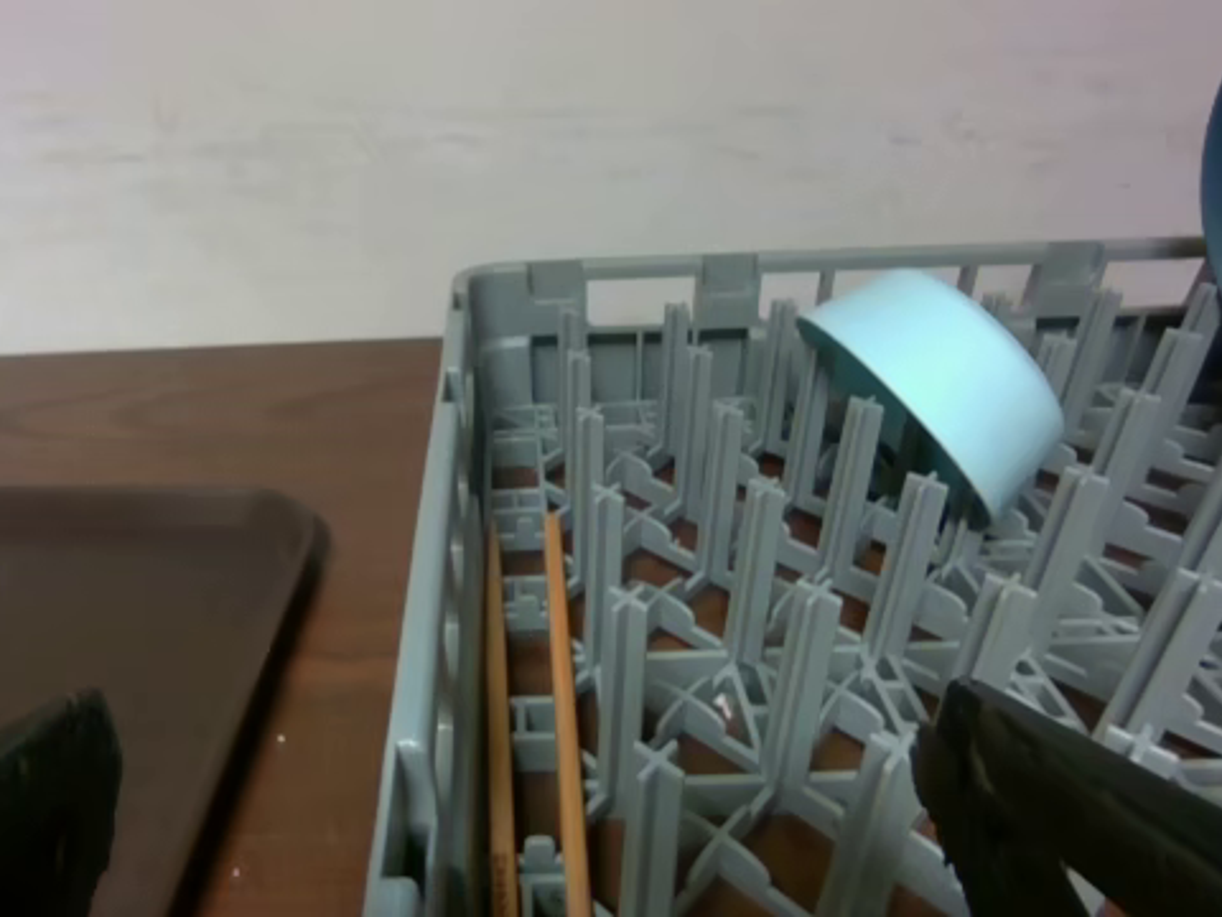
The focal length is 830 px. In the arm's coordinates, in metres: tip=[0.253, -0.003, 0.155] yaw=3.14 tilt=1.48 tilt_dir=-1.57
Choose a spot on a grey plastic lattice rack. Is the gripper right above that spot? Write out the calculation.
Grey plastic lattice rack: pixel (1144, 673)
Spot straight below the gripper: below the picture
Offset right in the picture ≈ 0.182 m
Offset up in the picture ≈ 0.114 m
Picture right, in the arm's axes = (cos(yaw), sin(yaw)) = (cos(3.14), sin(3.14)) = (-1.000, 0.002)
Picture up, in the arm's axes = (-sin(yaw), cos(yaw)) = (-0.002, -1.000)
Move = offset right · picture right + offset up · picture up = 0.182 · (-1.000, 0.002) + 0.114 · (-0.002, -1.000) = (-0.182, -0.114) m
Goal = tip + move = (0.253, -0.003) + (-0.182, -0.114) = (0.071, -0.117) m
Distance to move = √((-0.182)² + (-0.114)²) = 0.215 m
Lined up (within 0.02 m)? 0.215 ≥ 0.02, so no
